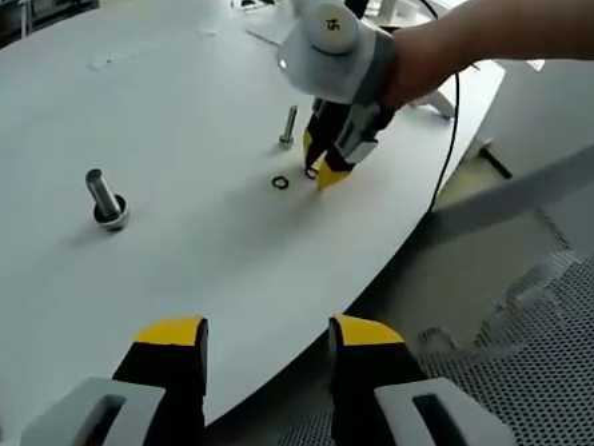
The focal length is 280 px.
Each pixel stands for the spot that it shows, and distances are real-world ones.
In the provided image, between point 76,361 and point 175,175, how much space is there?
0.738 ft

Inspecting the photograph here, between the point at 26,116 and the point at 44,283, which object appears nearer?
the point at 44,283

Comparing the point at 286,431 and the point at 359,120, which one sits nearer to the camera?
the point at 286,431

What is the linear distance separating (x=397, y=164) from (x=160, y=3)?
92.7cm

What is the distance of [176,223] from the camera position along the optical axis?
26.4cm

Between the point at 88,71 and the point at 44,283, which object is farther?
the point at 88,71

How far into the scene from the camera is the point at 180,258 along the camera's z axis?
247mm

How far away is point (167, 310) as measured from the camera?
0.715 ft

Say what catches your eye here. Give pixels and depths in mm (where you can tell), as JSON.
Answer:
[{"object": "washer", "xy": [280, 183], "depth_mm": 320}, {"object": "grey mesh chair", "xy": [566, 311]}, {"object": "bolt", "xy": [288, 124], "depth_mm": 333}, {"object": "white table", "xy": [86, 84], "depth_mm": 355}, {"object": "upright threaded stud", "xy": [104, 195], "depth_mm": 209}]

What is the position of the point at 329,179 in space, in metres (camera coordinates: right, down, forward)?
(0.034, -0.046, 0.298)

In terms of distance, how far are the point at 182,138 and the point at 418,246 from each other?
327 mm

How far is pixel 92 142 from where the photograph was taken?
0.963ft

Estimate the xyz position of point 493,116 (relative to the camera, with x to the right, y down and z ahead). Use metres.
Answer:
(1.581, -0.768, 1.723)

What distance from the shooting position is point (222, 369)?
20.4cm

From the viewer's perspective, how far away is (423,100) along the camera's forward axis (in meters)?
0.497

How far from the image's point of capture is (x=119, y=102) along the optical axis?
344 millimetres

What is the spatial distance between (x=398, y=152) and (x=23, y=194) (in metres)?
0.529

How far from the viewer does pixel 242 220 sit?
283mm
